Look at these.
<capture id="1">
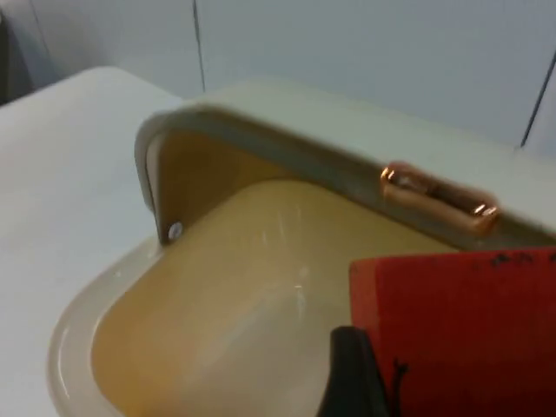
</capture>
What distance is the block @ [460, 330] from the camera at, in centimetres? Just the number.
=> 10.1
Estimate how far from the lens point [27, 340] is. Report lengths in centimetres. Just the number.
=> 45.8
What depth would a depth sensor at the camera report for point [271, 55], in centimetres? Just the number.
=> 59.6
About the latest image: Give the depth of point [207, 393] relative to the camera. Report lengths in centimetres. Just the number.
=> 42.2
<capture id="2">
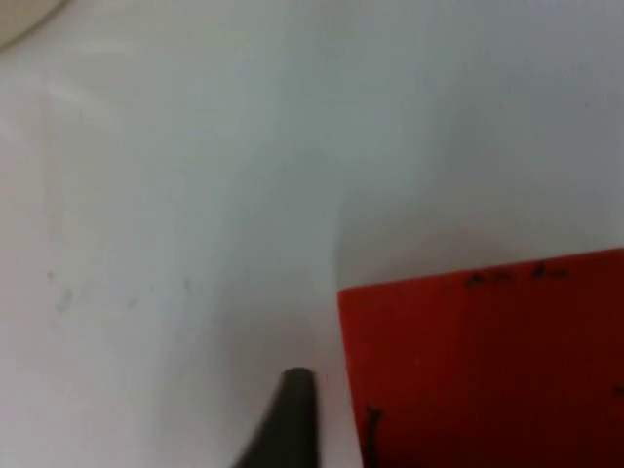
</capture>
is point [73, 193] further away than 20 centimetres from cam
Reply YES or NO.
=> NO.
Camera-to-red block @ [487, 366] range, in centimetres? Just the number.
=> 10.4
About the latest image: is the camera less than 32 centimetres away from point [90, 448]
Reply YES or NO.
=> YES.
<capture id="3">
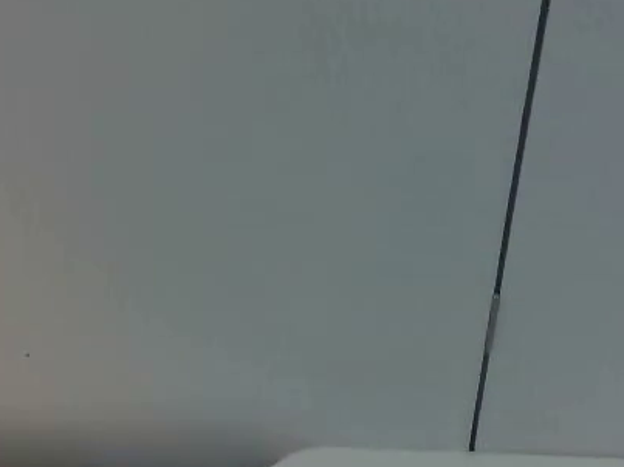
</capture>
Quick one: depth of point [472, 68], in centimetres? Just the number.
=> 45.6
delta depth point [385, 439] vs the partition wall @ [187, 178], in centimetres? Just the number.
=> 12.9
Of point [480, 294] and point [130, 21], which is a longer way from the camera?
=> point [480, 294]
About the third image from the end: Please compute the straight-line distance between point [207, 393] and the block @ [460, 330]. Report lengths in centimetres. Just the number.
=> 35.3
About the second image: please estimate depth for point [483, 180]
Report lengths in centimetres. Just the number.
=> 14.6
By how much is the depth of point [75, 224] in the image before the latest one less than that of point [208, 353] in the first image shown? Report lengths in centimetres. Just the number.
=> 29.2
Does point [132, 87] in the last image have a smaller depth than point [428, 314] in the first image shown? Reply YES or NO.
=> NO.
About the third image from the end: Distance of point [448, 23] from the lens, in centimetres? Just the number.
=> 44.7
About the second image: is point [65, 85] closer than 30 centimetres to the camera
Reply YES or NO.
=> YES.
